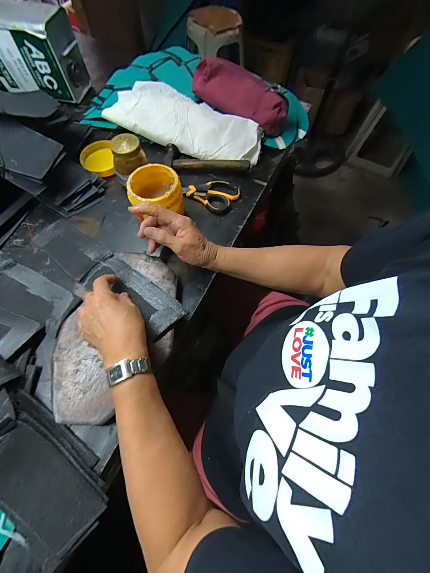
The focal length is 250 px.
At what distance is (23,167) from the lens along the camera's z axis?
0.430 metres

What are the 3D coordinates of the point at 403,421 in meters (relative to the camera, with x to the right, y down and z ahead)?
(0.118, 0.085, 0.157)

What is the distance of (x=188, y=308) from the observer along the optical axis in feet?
1.388

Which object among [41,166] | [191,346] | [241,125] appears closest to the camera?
[41,166]

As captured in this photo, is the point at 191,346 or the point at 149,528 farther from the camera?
the point at 191,346

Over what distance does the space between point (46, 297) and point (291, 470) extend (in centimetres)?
42.7

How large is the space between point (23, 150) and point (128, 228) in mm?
206

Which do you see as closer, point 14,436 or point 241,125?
point 14,436

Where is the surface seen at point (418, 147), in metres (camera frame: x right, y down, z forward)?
(1.140, -0.781, 1.400)

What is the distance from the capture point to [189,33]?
128.0 centimetres

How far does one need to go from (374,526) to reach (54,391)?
1.228 ft

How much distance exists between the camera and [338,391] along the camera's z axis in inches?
8.57

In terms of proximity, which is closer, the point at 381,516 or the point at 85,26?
the point at 381,516

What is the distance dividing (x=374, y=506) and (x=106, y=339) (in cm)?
29.0

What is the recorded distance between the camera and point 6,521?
0.299m

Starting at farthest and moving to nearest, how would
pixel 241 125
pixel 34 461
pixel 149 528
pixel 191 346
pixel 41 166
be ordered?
pixel 191 346 > pixel 241 125 > pixel 41 166 > pixel 34 461 > pixel 149 528

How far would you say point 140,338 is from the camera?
1.044 ft

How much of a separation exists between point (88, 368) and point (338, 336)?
1.092 feet

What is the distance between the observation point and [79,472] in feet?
1.031

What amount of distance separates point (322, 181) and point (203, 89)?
45.72 inches

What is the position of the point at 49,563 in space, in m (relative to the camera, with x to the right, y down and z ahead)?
(-0.187, 0.313, 0.282)

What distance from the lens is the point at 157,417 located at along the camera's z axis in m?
0.285

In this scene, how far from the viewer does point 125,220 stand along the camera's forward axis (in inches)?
19.77
